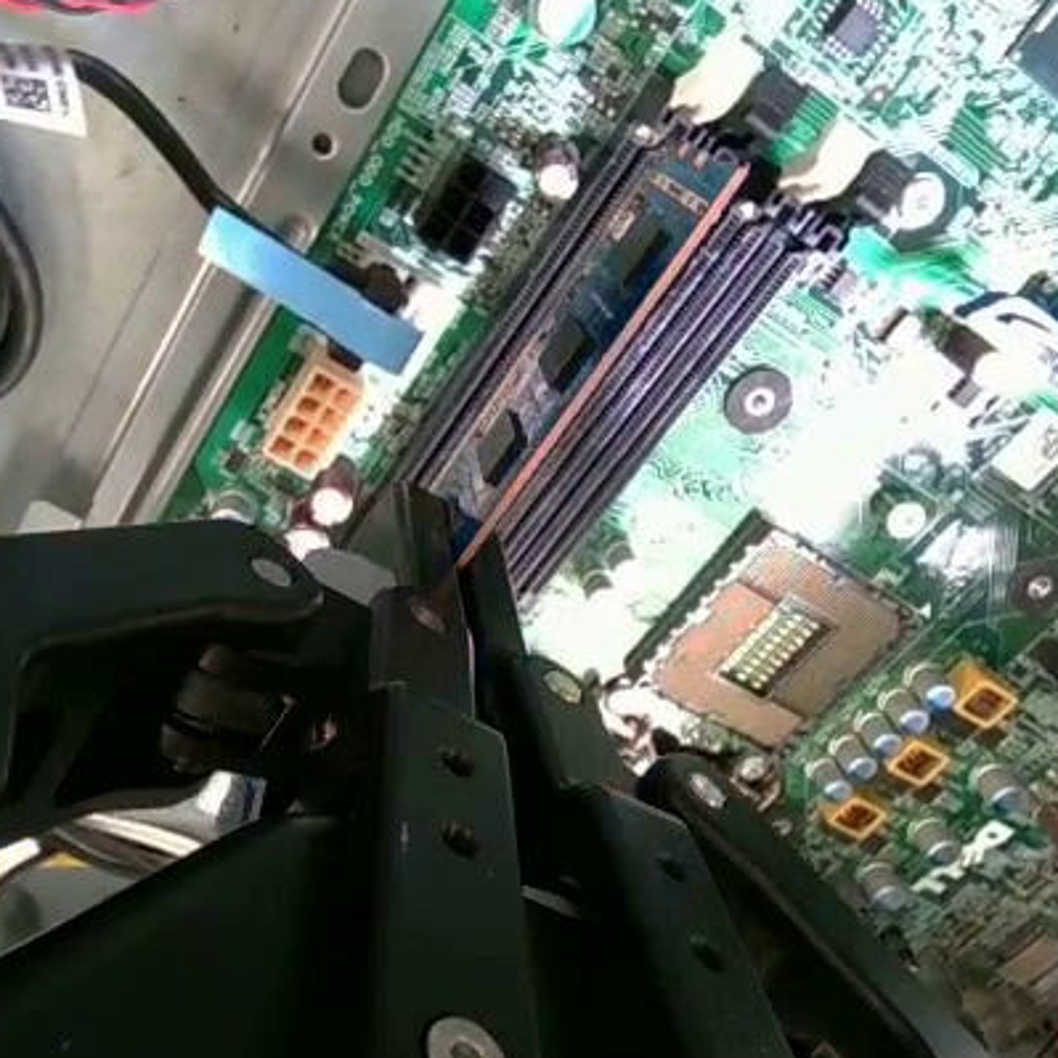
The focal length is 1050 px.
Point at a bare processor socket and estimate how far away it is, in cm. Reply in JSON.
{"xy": [767, 645], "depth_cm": 21.3}
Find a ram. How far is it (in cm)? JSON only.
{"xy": [603, 298], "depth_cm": 16.9}
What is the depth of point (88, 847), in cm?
23.8
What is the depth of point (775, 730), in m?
0.221
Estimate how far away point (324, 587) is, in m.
0.123
